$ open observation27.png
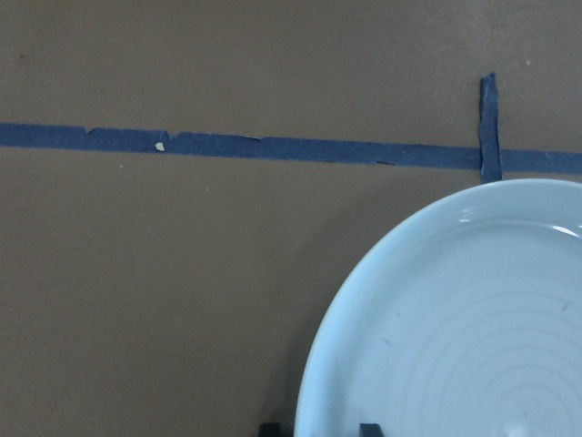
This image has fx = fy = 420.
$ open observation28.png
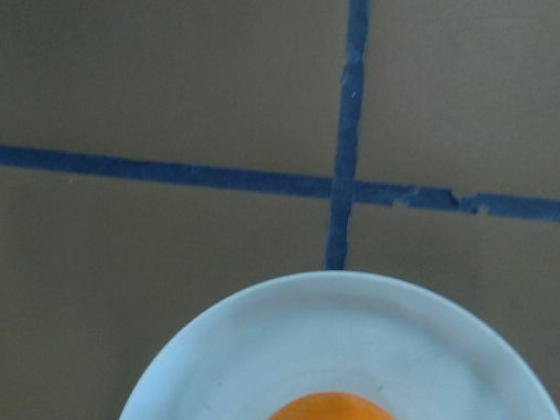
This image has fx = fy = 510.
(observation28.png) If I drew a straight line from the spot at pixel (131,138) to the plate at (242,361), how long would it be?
Approximately 4.5 inches.
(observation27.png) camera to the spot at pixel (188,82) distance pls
I'd say 6.9 inches.
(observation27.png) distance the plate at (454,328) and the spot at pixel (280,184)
Around 3.4 inches, point to point.
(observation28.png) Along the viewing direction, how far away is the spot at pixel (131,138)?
Depth: 9.4 inches.
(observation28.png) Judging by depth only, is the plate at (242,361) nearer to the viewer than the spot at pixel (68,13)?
Yes.
